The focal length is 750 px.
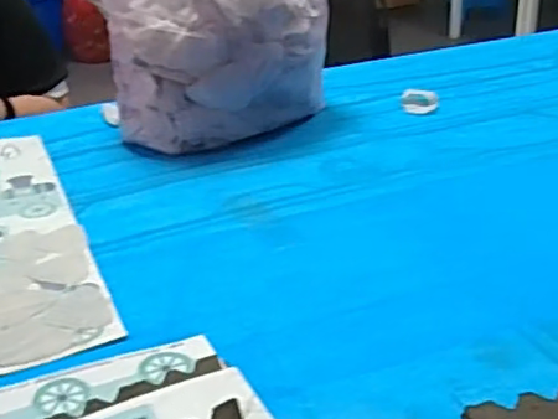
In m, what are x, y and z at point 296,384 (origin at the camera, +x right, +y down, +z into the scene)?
(0.013, 0.128, 0.559)

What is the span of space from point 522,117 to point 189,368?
2.112 feet

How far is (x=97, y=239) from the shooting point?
0.759 m

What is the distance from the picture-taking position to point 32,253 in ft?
2.414

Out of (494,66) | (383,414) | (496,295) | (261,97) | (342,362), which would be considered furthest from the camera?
(494,66)

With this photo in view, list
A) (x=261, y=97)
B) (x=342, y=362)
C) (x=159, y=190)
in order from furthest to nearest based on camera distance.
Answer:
(x=261, y=97) > (x=159, y=190) > (x=342, y=362)

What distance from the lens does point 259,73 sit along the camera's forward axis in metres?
0.936

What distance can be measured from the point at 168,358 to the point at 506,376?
252 millimetres

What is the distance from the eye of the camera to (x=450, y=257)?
0.704m

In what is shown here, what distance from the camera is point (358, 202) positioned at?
80.5 cm

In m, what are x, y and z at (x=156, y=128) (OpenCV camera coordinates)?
(-0.155, -0.103, 0.934)

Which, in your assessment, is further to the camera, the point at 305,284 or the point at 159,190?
the point at 159,190

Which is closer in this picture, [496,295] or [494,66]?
[496,295]

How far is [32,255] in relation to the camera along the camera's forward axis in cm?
73.0

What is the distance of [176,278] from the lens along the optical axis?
686 millimetres

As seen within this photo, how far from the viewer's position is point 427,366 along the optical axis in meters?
0.577

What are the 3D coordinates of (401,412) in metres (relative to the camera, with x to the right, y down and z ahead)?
(0.085, 0.141, 0.534)

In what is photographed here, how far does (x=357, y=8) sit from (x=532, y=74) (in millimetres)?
787

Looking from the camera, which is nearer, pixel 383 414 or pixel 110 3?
pixel 383 414

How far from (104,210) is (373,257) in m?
0.308

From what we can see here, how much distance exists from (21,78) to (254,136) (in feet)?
1.508

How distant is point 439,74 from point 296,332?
73.0 centimetres

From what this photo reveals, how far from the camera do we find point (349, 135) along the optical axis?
0.997 metres
